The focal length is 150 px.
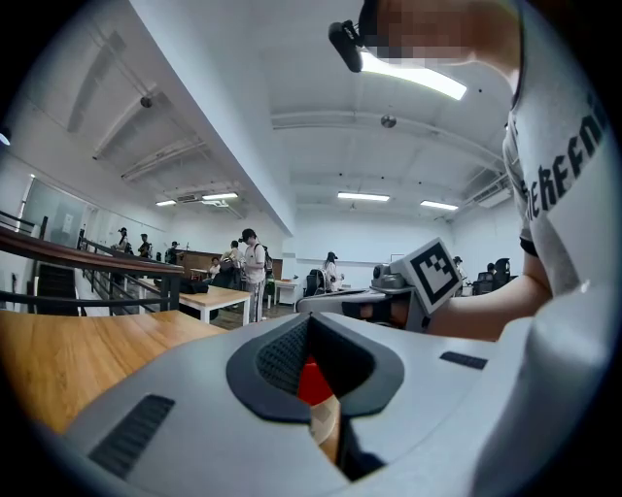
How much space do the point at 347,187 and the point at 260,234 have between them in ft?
9.455

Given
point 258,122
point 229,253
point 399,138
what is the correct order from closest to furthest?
point 258,122 < point 399,138 < point 229,253

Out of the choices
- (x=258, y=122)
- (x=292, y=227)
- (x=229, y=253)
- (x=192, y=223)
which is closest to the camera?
(x=258, y=122)

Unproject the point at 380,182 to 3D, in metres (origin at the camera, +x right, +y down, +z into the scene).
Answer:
(1.814, -1.549, 3.335)

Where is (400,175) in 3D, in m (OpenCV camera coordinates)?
(2.194, -1.621, 2.973)

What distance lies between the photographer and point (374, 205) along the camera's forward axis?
411.4 cm

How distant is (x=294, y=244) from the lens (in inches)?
166.61

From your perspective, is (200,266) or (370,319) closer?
(370,319)

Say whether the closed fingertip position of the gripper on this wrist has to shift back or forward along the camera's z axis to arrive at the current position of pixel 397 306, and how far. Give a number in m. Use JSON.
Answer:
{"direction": "forward", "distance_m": 0.021}

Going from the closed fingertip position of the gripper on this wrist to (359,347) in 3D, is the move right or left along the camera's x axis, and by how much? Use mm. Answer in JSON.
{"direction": "right", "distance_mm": 19}

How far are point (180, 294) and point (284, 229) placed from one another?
273.7cm

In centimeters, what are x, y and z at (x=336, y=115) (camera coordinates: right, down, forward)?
(44.3, -201.0, 186.2)

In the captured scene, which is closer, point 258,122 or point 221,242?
point 258,122

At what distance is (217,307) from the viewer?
1.058m

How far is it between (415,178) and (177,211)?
8169 millimetres

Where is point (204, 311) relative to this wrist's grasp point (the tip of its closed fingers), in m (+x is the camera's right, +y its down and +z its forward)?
(-0.805, 0.470, 0.817)

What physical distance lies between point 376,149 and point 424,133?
94.5cm

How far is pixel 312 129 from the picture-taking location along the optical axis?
2075 mm

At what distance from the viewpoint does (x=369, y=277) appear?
400.7cm

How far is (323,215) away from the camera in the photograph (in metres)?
4.457

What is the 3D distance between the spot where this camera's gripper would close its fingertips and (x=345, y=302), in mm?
46

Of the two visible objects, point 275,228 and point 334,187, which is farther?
point 275,228

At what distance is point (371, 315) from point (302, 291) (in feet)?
13.609

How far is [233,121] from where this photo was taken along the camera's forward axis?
1.112 meters

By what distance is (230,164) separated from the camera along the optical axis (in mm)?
1354

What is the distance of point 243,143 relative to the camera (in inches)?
53.25

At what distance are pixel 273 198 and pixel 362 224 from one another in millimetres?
2919
